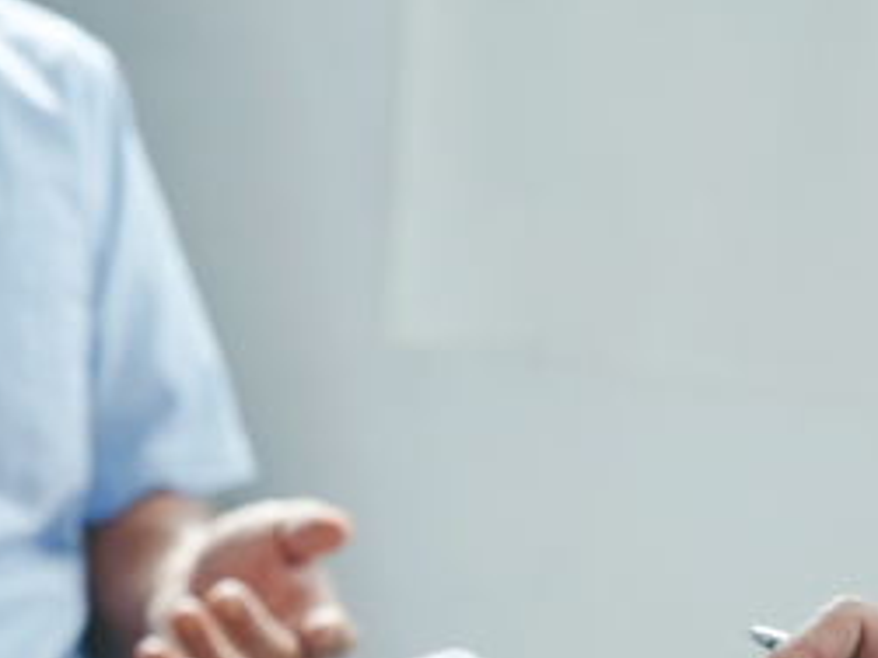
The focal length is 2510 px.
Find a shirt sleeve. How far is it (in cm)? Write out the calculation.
Location: (152, 344)
Edge pixels: (110, 64), (173, 491)
Size in pixels = sqrt((173 - 110)**2 + (491 - 64)**2) = 432 px
Real size ~ 23.4 cm
Distance = focal length * real size / size in pixels = 2510 * 23.4 / 432 = 136.0 cm
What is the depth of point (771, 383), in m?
1.46
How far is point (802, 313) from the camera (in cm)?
143.1
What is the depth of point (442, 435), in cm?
160.3
